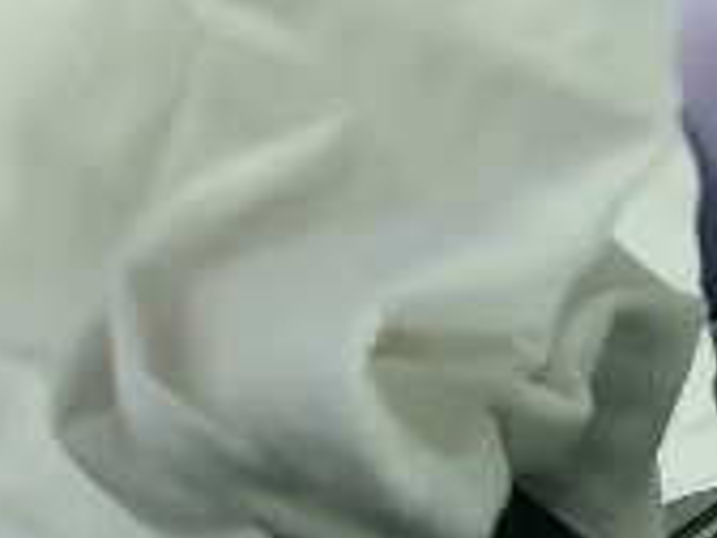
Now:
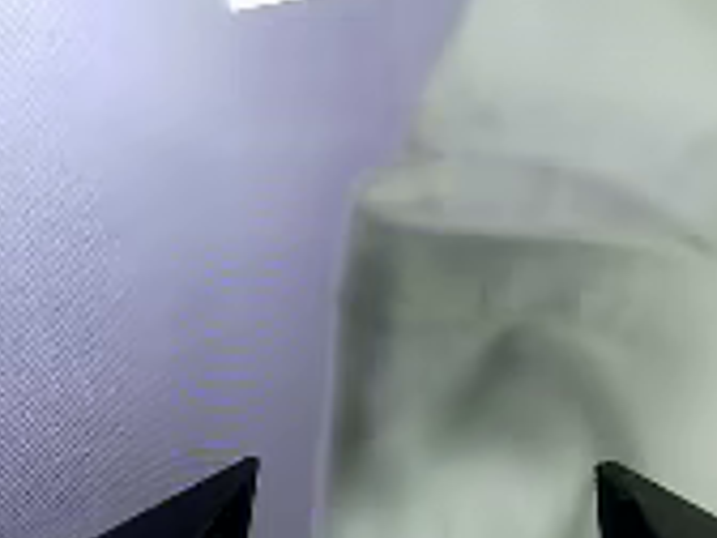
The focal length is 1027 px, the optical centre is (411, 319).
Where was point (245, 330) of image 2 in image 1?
out of view
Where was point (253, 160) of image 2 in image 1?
out of view
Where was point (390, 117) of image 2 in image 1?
out of view
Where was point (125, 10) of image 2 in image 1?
out of view
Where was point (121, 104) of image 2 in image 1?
out of view
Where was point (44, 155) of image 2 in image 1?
out of view
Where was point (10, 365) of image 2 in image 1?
out of view
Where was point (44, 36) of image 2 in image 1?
out of view
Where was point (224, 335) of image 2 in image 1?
out of view
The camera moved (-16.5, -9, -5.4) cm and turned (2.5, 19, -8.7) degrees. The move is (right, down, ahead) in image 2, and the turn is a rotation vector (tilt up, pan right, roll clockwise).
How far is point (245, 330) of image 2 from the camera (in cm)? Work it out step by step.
In image 1: out of view, so can't triangulate
Depth by eye: about 18.2 cm
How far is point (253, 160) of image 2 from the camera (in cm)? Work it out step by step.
In image 1: out of view, so can't triangulate
Depth by eye: about 17.0 cm
